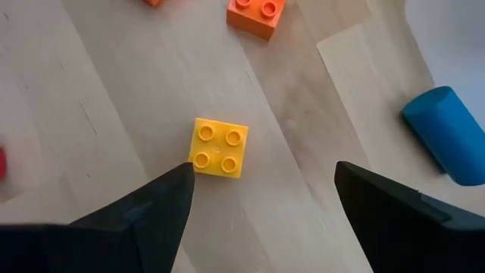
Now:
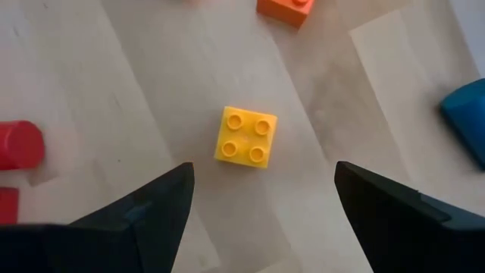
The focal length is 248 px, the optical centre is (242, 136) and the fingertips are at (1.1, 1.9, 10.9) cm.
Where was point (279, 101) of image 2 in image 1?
[250, 111]
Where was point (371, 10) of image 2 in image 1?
[336, 24]
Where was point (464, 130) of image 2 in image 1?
[424, 135]
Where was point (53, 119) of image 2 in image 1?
[16, 132]
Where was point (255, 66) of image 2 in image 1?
[225, 77]
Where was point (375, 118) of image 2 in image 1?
[344, 126]
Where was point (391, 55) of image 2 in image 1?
[356, 66]
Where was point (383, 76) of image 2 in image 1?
[349, 86]
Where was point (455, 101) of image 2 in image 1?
[415, 109]
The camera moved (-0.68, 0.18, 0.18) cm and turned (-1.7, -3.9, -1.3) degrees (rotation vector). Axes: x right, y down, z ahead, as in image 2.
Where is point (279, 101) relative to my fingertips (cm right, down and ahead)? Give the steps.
In image 1: (250, 111)
Lens distortion: small
Corrected for the turn = (250, 111) rotated by (1.7, 3.9, 1.3) degrees = (268, 104)
Shift in x = 268 - 279 = -11 px
Pixels from centre = 268 - 242 = 26 px
Depth = (focal length * move right - pixels from centre * move ahead) / shift = (248 * (-0.68) - 26 * 0.18) / (-11) = (-168.64 - 4.68) / (-11) = -173.32 / (-11) = 15.8 cm
Right of the camera = (x - centre x) * depth / focal length = (279 - 242) * 15.8 / 248 = 2.4 cm
Down from the camera = (y - centre y) * depth / focal length = (101 - 136) * 15.8 / 248 = -2.2 cm
Offset = (right, down, depth) - fingertips = (2.4, -2.2, 15.8) - (1.1, 1.9, 10.9) = (1.3, -4.1, 4.9) cm
Is that point where the fingertips would close? no
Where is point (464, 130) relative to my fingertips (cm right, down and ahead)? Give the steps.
In image 1: (424, 135)
Lens distortion: small, but there's too little parallax to triangulate reliably
Estimated depth ~ 15.3 cm
Right of the camera ~ 14.0 cm
Down from the camera ~ -0.4 cm
Offset = (right, down, depth) - fingertips = (14.0, -0.4, 15.3) - (1.1, 1.9, 10.9) = (12.9, -2.3, 4.4) cm
Is that point where the fingertips would close? no
